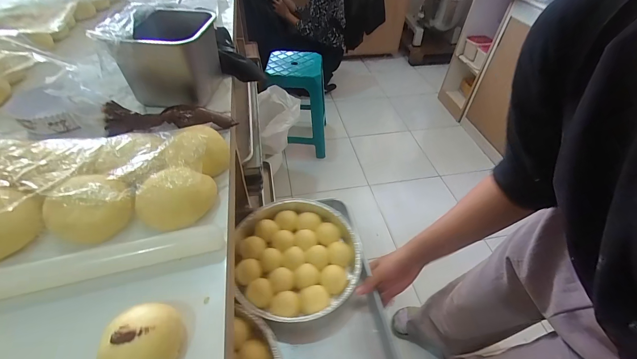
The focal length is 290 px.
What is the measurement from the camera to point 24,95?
0.423 m

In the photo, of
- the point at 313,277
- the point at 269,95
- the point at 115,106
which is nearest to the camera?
the point at 115,106

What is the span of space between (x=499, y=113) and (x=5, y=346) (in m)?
2.001

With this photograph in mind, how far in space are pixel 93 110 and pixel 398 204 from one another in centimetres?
119.2

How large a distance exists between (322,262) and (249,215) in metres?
0.162

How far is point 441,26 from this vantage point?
2.177 meters

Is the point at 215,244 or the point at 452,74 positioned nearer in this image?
the point at 215,244

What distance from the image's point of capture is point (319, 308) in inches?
17.74

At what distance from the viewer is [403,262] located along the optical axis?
458 millimetres

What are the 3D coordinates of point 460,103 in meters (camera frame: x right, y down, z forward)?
(0.927, -0.496, 1.858)

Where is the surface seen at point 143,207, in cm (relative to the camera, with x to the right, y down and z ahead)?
(-17.1, 2.7, 27.9)

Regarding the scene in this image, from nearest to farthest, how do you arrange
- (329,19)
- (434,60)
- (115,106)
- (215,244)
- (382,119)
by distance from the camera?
(215,244) < (115,106) < (329,19) < (382,119) < (434,60)

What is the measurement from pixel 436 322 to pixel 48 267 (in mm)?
950

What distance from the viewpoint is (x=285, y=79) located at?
1.267 m

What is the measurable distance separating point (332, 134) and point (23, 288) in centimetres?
154.9

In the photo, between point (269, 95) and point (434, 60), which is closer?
point (269, 95)

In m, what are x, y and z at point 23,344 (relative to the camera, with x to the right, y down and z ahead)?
(-0.235, 0.131, 0.227)

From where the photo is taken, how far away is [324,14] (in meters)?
1.580

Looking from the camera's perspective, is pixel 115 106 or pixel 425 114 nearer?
pixel 115 106

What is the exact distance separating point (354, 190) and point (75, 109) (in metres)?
1.172

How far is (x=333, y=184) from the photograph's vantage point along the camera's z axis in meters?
1.431

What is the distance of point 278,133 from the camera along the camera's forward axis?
44.13 inches

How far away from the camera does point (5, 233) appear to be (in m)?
0.261
